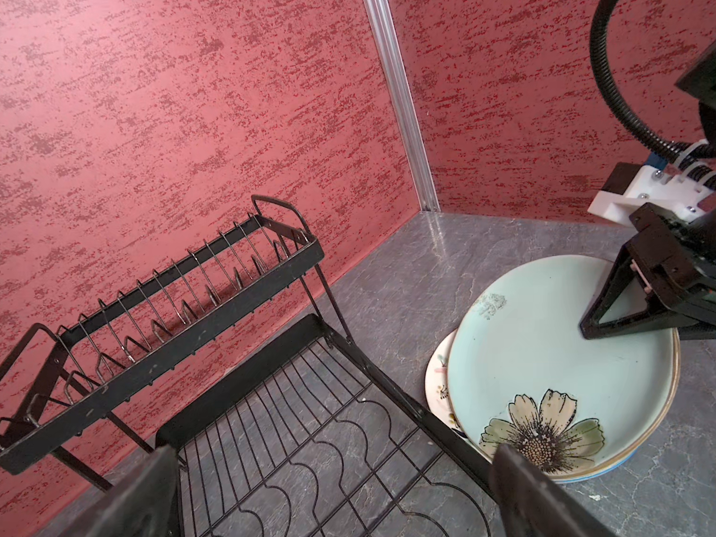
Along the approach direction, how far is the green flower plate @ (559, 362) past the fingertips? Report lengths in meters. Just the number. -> 0.165
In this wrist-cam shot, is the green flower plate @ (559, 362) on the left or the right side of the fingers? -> right
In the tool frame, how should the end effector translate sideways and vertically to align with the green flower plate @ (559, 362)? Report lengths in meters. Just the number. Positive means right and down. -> [0.210, 0.104]
